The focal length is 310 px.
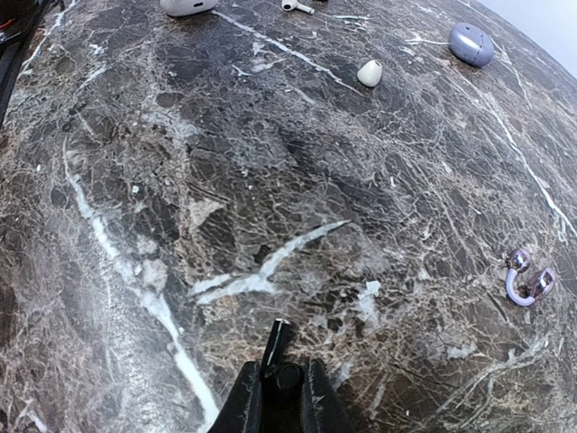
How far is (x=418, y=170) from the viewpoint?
153 millimetres

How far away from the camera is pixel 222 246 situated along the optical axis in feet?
0.405

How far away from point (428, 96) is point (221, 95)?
0.143m

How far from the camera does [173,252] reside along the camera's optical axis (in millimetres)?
121

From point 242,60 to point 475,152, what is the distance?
0.167 metres

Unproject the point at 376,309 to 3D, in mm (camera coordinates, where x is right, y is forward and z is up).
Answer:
(38, 114, -36)

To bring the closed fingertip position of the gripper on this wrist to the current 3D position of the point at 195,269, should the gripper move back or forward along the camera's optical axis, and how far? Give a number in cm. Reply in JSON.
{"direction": "forward", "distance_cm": 2.4}

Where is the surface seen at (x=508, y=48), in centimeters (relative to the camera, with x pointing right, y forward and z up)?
(30.1, 28.6, 22.2)

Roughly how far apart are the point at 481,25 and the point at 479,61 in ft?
0.608

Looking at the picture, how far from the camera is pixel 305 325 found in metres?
0.110

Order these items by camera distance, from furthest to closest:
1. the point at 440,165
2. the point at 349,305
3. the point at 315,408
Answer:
the point at 440,165 → the point at 349,305 → the point at 315,408

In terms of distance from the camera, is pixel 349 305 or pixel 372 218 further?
pixel 372 218

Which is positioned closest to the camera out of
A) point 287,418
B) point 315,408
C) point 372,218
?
point 315,408

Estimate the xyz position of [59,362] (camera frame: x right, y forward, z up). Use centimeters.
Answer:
(-8.7, 9.2, -5.7)

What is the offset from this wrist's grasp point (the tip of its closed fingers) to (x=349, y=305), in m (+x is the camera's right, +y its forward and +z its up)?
(0.027, 0.021, 0.018)

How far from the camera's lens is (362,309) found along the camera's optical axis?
0.114m

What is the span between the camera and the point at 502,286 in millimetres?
121

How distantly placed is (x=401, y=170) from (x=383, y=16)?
0.221 meters

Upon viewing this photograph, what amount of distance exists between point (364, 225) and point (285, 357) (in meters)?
0.066

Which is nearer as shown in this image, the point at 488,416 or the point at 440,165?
the point at 488,416

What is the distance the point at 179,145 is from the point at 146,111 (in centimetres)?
3.9

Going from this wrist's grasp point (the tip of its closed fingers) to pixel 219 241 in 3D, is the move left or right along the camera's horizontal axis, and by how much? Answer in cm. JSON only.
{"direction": "left", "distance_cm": 2.5}

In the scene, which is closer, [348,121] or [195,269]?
[195,269]

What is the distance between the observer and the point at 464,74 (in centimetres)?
21.9

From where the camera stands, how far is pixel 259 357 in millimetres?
102

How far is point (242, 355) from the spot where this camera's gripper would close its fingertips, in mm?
16

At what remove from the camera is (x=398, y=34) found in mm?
243
